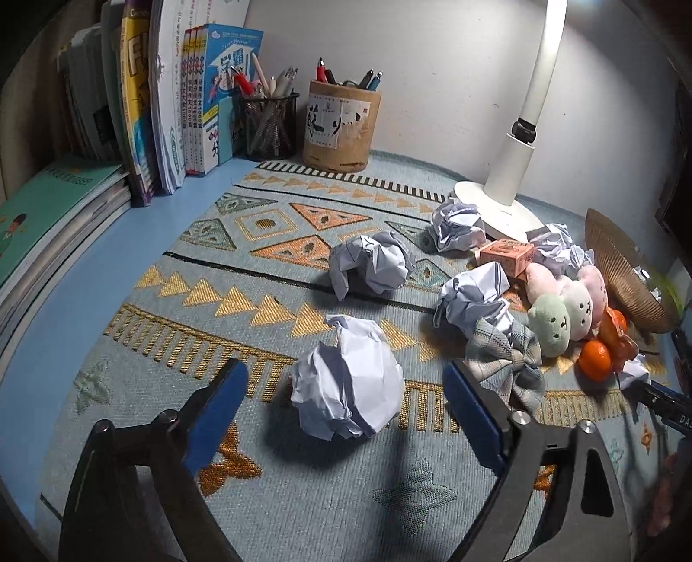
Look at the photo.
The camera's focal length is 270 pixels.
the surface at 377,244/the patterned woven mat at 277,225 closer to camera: The surface at 377,244.
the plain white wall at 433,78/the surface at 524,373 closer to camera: The surface at 524,373.
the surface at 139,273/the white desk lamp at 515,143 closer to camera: The surface at 139,273.
